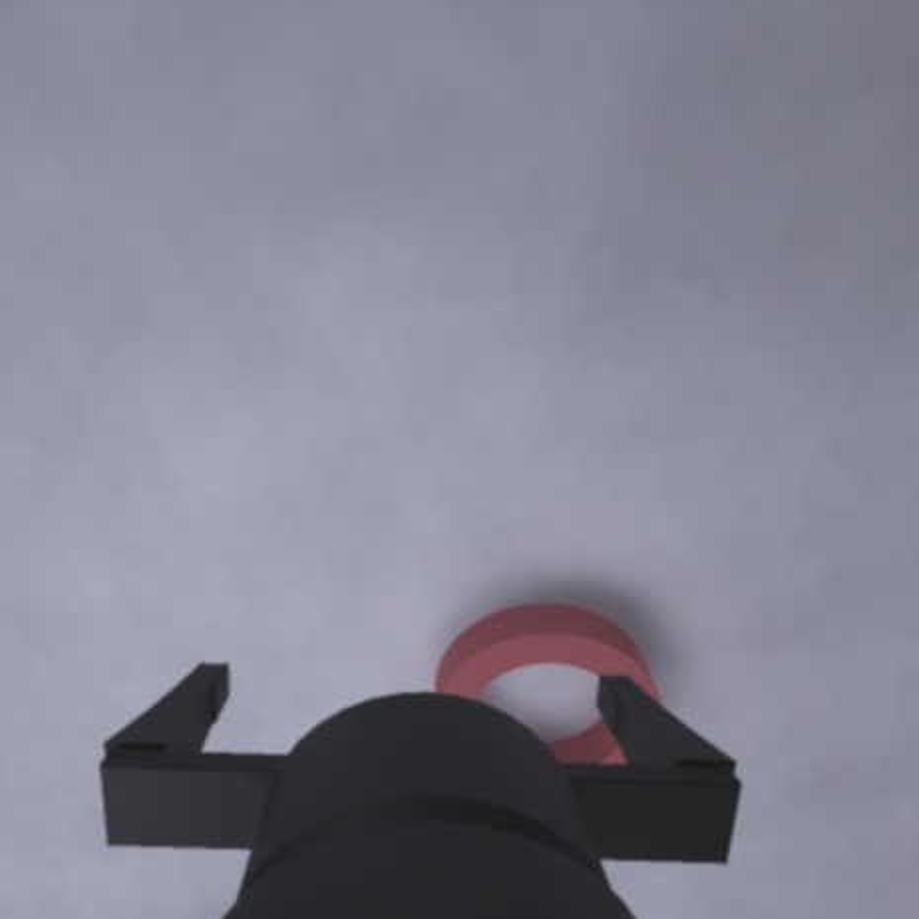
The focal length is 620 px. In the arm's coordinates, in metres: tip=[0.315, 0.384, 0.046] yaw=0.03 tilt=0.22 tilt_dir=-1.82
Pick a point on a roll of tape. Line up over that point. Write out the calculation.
Roll of tape: at (546, 643)
Spot straight below the gripper: (425, 505)
Error right in the picture ≈ 0.057 m
Error up in the picture ≈ -0.056 m
Picture right, in the arm's axes = (cos(yaw), sin(yaw)) = (cos(0.03), sin(0.03)) = (1.000, 0.030)
Picture up, in the arm's axes = (-sin(yaw), cos(yaw)) = (-0.030, 1.000)
Move = error right × picture right + error up × picture up = 0.057 × (1.000, 0.030) + (-0.056) × (-0.030, 1.000) = (0.059, -0.054) m
Goal = tip + move = (0.315, 0.384) + (0.059, -0.054) = (0.374, 0.330) m
Distance to move = √(0.059² + (-0.054)²) = 0.080 m
Lined up before the move (within 0.02 m)? 0.080 ≥ 0.02, so no
